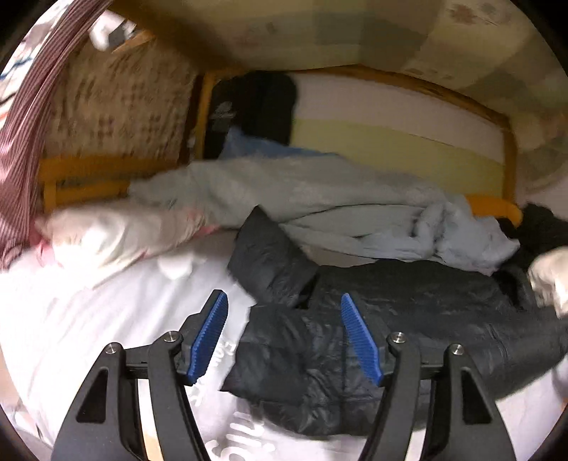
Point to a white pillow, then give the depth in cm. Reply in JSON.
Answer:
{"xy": [106, 234], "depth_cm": 34.4}

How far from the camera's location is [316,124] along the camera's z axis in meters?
1.05

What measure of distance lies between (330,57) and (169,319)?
1172 mm

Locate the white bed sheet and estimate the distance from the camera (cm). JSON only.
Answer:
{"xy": [106, 318], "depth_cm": 21.2}

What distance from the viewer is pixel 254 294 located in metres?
0.34

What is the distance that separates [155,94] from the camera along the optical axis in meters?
0.70

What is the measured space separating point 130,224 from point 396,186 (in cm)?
84.4

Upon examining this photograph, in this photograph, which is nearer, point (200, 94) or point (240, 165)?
point (240, 165)

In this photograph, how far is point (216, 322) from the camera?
94 mm

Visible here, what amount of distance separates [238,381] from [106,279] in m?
0.34

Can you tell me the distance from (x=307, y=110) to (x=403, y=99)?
557mm

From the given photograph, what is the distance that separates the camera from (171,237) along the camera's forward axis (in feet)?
1.75

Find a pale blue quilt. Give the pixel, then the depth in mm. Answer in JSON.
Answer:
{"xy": [320, 205], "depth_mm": 681}

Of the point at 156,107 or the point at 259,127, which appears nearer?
the point at 156,107

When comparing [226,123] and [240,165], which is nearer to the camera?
[240,165]

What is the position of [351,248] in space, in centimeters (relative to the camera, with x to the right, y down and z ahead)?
(20.9, 3.6, 64.1)

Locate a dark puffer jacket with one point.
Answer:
(390, 326)

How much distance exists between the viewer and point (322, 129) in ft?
3.45

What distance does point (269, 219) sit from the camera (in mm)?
428

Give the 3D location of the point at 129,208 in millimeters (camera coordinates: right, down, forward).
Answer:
(-487, -90, 565)

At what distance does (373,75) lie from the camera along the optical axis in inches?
34.51
